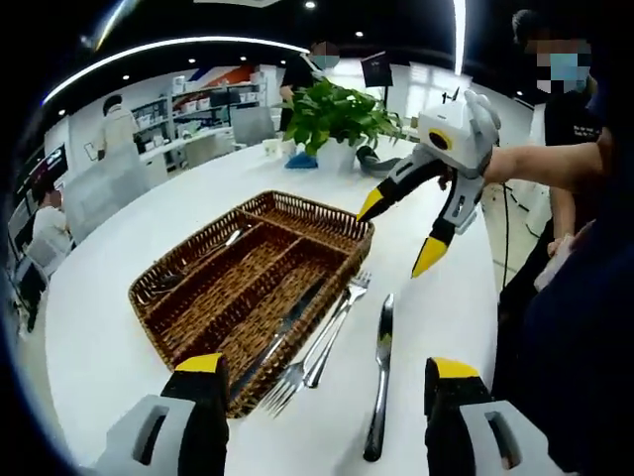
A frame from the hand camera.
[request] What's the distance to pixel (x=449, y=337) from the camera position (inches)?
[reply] Close to 9.4in.
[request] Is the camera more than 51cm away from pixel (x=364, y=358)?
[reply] no
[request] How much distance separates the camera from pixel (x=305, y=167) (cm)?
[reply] About 68.6cm from the camera.
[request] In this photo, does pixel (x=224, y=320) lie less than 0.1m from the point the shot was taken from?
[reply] no
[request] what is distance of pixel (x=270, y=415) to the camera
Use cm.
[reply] The camera is 16.6cm from pixel (x=270, y=415).
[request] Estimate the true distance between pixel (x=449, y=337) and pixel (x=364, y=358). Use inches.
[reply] Looks like 5.0in.
